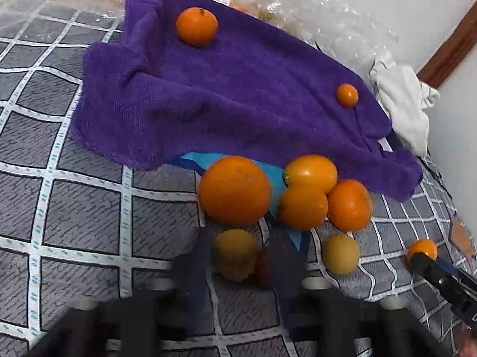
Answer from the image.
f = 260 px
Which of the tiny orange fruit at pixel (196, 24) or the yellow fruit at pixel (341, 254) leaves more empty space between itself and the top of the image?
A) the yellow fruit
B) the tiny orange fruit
A
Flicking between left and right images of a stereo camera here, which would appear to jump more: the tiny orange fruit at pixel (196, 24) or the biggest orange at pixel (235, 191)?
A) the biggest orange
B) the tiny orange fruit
A
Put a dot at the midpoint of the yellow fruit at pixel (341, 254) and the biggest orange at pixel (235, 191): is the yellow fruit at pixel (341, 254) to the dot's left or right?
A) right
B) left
A
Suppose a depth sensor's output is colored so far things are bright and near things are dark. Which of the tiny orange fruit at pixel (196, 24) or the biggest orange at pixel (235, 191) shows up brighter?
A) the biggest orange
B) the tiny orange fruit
B
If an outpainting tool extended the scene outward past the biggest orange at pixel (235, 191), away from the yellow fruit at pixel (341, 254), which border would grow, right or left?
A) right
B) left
B
